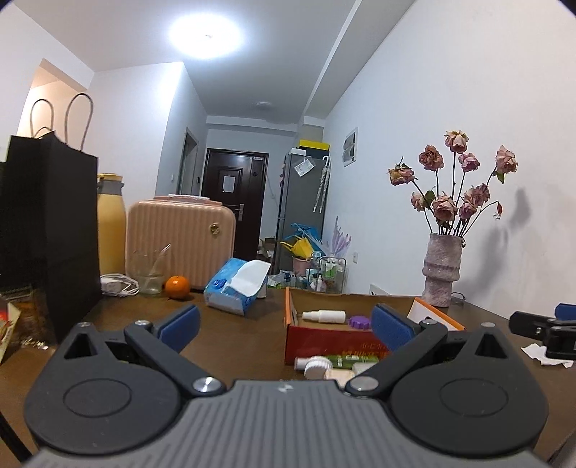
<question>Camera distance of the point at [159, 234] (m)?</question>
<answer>Approximately 0.66 metres</answer>
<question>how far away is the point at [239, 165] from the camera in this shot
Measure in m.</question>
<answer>Approximately 4.94 metres</answer>
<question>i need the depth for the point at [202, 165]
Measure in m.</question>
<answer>Approximately 4.73 metres</answer>
